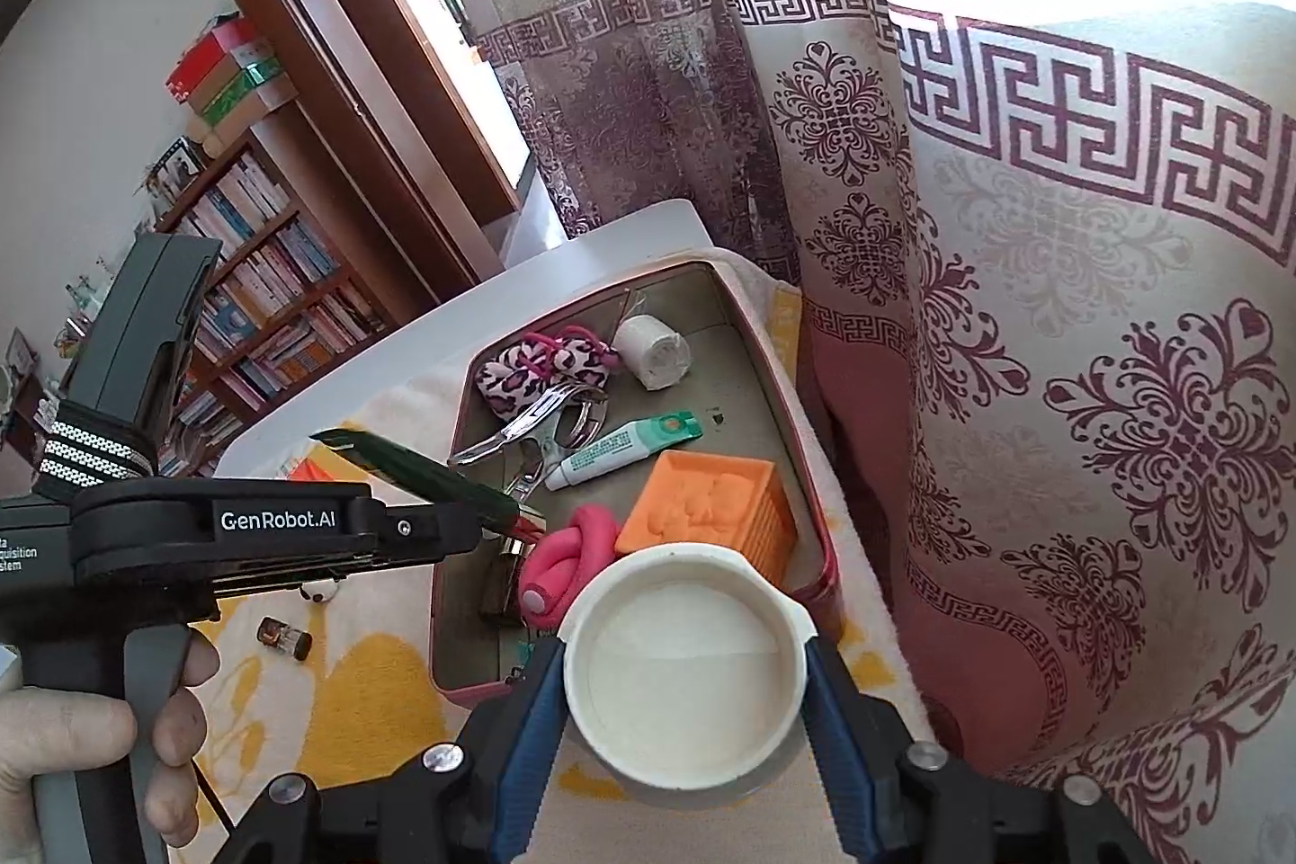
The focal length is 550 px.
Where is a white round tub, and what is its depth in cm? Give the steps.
Position in the image: (685, 688)
Edge pixels: (604, 764), (762, 576)
Size in pixels = √((762 − 604)² + (764 − 576)²) = 246 px
Actual size ≈ 5.1 cm
Depth = focal length × actual size / size in pixels = 550 × 5.1 / 246 = 11.4 cm
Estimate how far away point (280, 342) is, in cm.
134.6
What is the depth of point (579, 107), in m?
0.426
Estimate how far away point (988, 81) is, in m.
0.106
